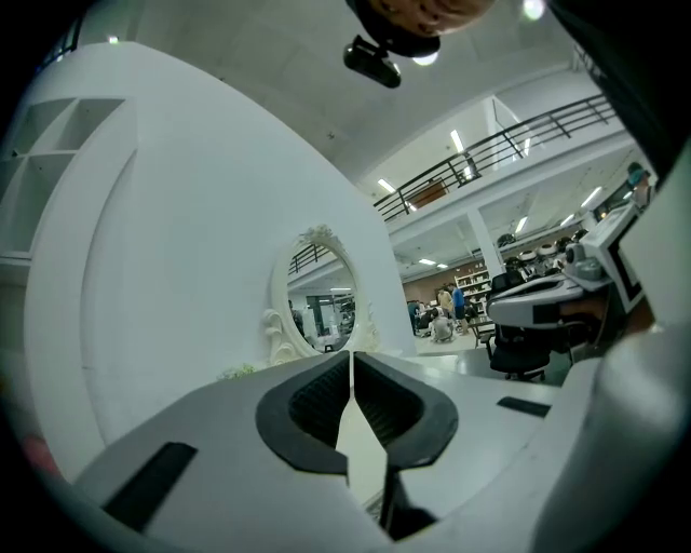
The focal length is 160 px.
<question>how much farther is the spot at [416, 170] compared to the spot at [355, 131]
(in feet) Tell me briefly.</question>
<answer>Depth-wise, the spot at [416, 170] exceeds the spot at [355, 131] by 2.7 feet.</answer>
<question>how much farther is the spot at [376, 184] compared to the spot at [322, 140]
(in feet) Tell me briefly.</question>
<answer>Depth-wise, the spot at [376, 184] exceeds the spot at [322, 140] by 3.6 feet.</answer>
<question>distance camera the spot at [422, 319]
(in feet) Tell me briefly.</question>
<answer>The range from the camera to the spot at [422, 319] is 14.7 feet.</answer>
